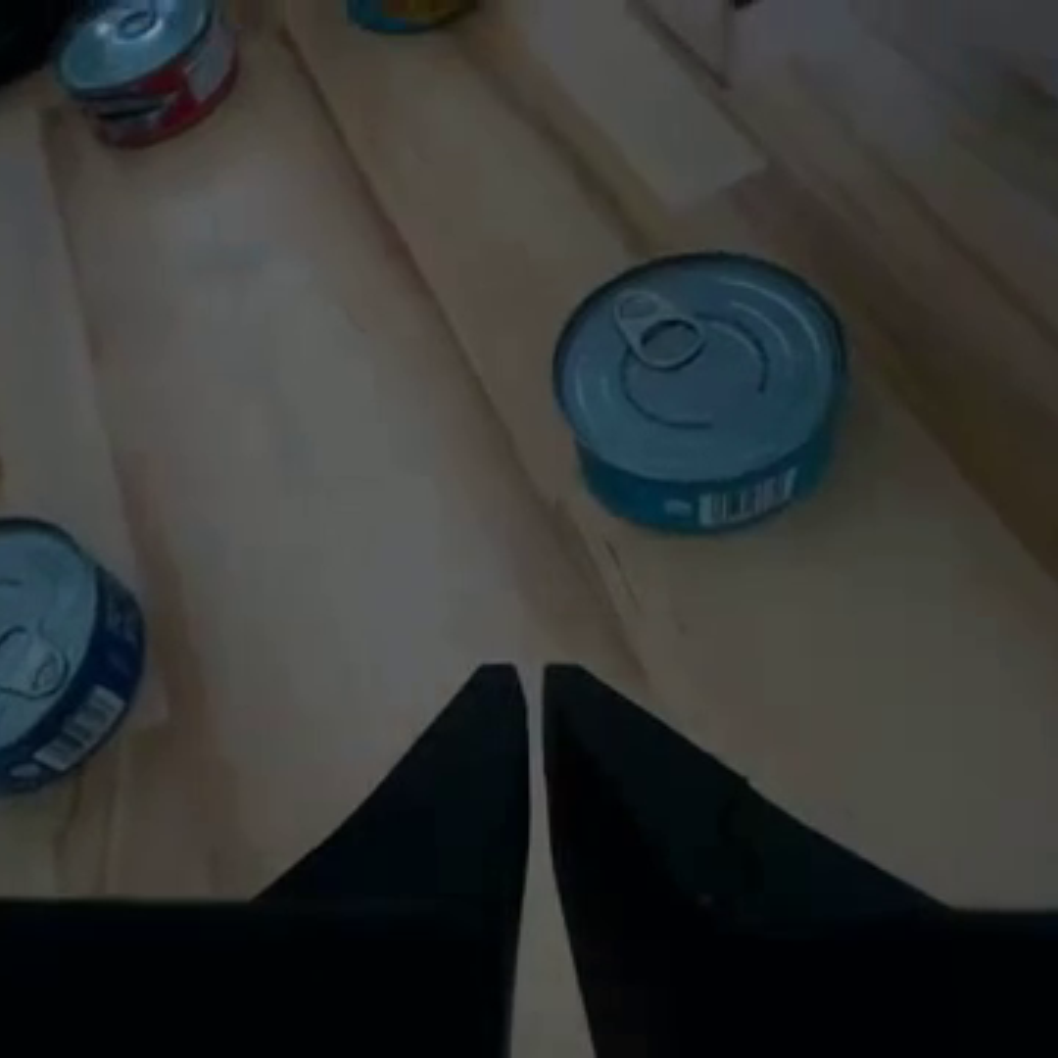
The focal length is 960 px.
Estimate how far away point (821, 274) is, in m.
0.327
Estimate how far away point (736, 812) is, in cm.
6.9
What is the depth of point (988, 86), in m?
0.350
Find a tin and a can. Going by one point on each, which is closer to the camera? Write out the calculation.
Tin: at (145, 54), depth ≈ 44.5 cm
Can: at (1, 648), depth ≈ 29.7 cm
Comparison: 29.7 < 44.5
Closer to the camera: can
